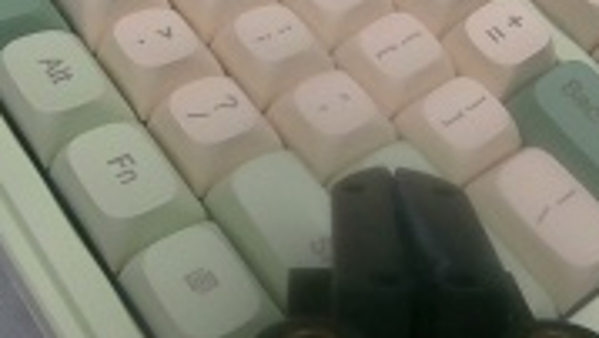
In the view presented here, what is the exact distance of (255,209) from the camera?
115mm

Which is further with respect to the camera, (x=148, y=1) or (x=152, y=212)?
(x=148, y=1)

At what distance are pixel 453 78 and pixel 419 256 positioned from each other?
2.48 inches

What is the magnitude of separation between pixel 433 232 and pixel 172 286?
0.138 feet

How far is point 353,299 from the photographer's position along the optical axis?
77mm

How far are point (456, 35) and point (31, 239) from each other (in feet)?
0.279

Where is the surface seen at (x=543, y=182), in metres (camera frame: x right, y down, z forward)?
(0.042, 0.002, 0.123)

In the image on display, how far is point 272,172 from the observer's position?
11.9cm

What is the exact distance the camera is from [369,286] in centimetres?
7.7

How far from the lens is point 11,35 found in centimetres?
13.3

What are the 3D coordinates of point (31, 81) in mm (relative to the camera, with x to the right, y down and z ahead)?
(-45, -14, 125)

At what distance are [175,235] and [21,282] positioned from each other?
2.8cm

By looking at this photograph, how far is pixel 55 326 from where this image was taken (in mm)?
112

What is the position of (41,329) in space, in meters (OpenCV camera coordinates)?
(-0.043, 0.027, 0.120)

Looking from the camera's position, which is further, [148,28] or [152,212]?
[148,28]

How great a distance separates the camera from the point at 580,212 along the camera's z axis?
12.0cm

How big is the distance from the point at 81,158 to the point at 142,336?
0.099 ft

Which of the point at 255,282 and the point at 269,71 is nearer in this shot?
the point at 255,282

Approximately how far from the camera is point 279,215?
0.115 metres

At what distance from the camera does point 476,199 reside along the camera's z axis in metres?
0.124
